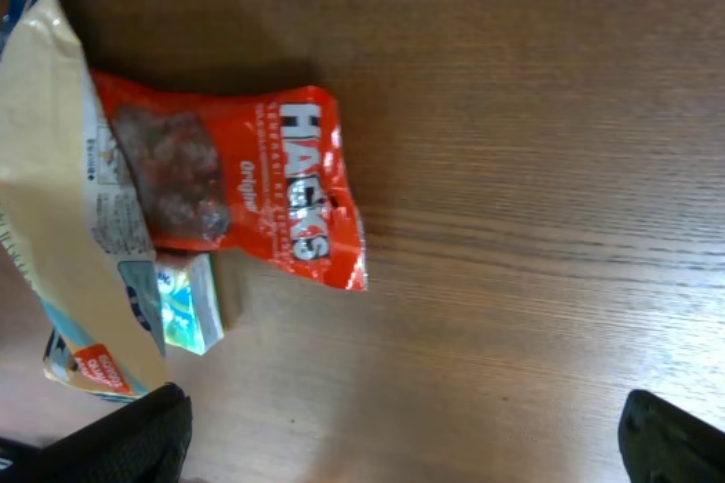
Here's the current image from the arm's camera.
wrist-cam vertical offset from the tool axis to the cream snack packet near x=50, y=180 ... 0.009 metres up.
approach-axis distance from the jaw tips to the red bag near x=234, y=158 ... 0.151 metres.
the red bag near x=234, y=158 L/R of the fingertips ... Left.
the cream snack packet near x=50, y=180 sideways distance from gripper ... 0.178 metres left.
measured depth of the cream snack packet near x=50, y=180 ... 0.223 metres.
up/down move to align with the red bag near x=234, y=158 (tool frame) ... 0.018 metres up.
